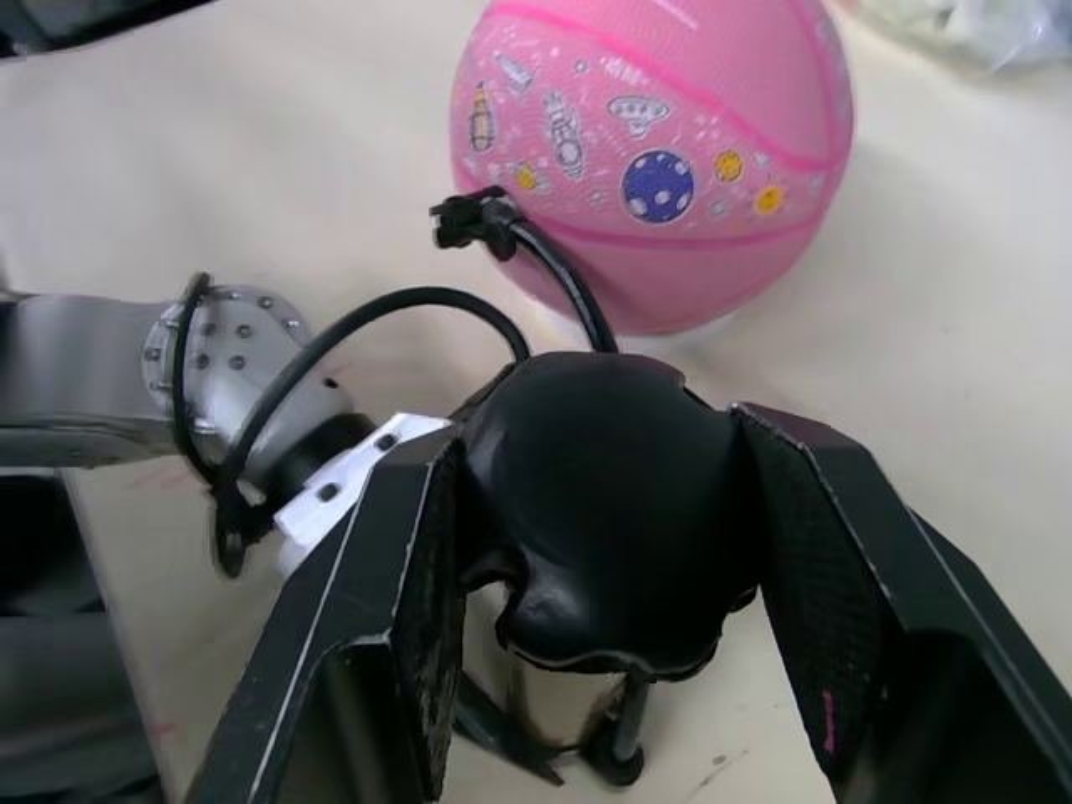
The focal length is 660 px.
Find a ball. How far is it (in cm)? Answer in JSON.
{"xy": [672, 134], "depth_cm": 24.0}
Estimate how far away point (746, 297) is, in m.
0.30
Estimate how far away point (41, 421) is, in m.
0.23
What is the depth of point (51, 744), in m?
0.38
